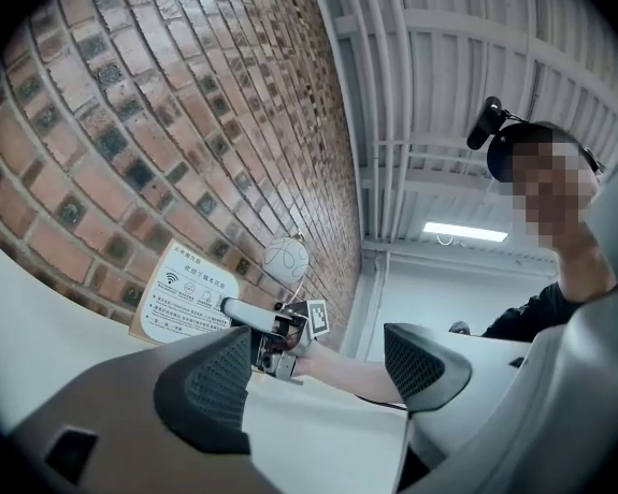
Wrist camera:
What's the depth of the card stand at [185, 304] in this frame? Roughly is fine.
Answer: around 17 cm
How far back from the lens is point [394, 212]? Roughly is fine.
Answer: around 200 cm
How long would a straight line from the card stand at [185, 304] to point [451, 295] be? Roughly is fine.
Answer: around 357 cm
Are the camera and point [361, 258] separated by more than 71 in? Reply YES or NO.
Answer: YES
